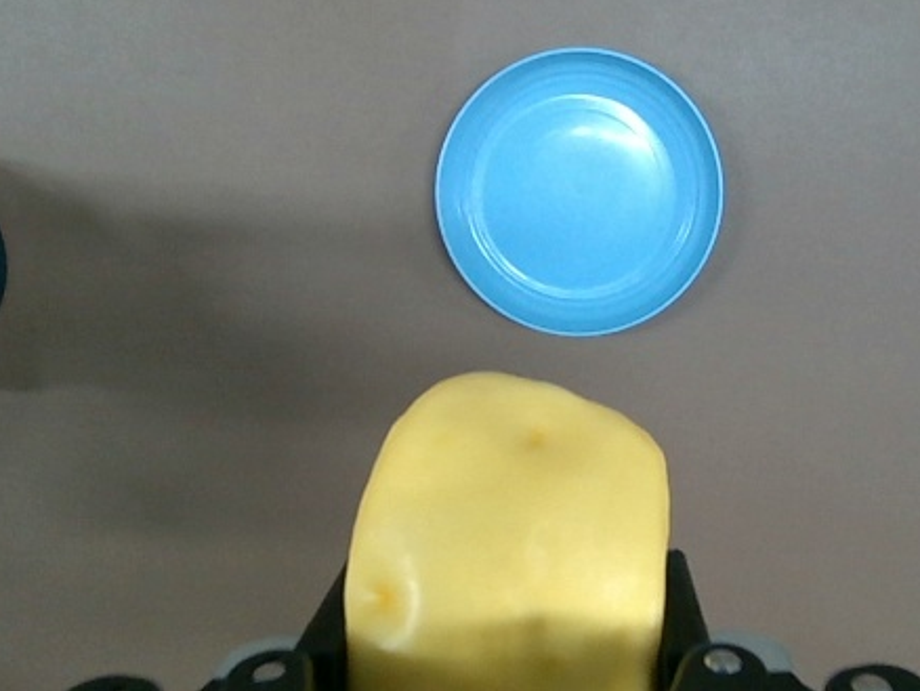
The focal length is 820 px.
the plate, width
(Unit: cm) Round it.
I'd estimate 20 cm.
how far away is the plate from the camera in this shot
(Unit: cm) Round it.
It's 57 cm away.
